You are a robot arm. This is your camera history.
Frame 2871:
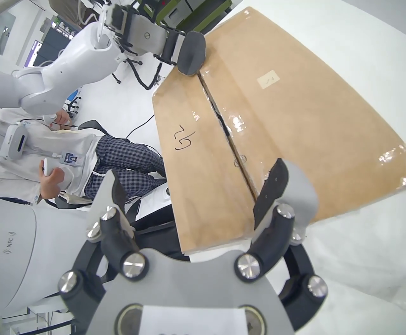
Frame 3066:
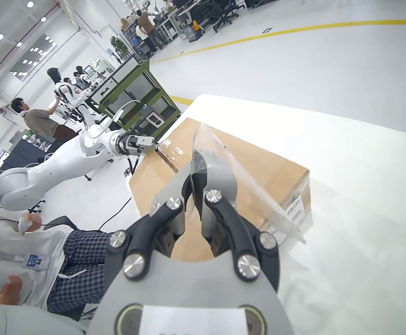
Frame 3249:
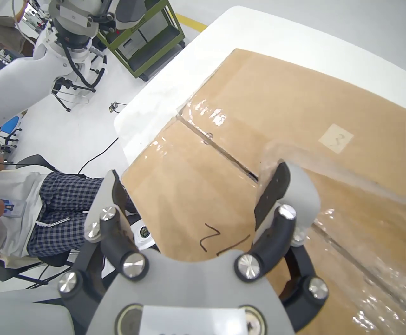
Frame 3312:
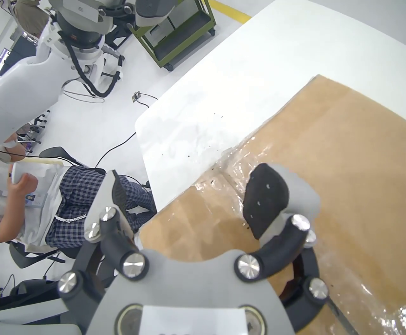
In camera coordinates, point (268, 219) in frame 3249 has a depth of 0.078 metres.
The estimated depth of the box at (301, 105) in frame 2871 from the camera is 0.151 metres.
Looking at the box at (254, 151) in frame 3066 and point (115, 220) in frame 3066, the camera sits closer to the box at (254, 151) in frame 3066.
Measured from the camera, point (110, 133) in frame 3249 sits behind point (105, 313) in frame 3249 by 1.467 metres.
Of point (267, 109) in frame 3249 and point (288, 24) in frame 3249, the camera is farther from point (288, 24) in frame 3249.
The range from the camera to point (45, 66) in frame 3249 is 0.263 metres.
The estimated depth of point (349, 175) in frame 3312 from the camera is 0.092 metres.
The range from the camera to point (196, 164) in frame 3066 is 0.109 metres.
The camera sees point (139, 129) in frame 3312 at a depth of 0.479 metres.
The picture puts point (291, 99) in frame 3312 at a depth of 0.123 metres.
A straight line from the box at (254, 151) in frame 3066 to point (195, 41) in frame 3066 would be 4.843 metres long.
